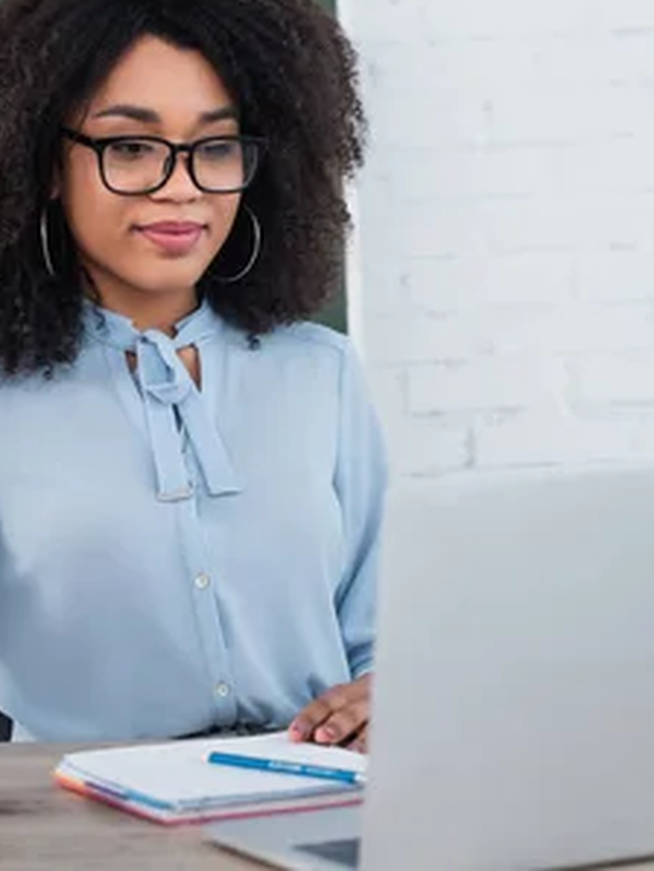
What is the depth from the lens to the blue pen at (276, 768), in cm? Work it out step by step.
Edges: (208, 756), (362, 779)
True span across the view ≈ 9.8 cm
Span in the image = √((362 - 208)² + (779 - 756)²) = 156 px
Focal length ≈ 1900 px
Depth = focal length × true span / span in the image = 1900 × 9.8 / 156 = 119.4 cm
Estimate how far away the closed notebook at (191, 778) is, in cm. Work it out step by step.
Edges: (59, 786), (366, 760)
True span across the view ≈ 19.1 cm
Span in the image = √((366 - 59)² + (786 - 760)²) = 308 px
Depth = focal length × true span / span in the image = 1900 × 19.1 / 308 = 117.8 cm
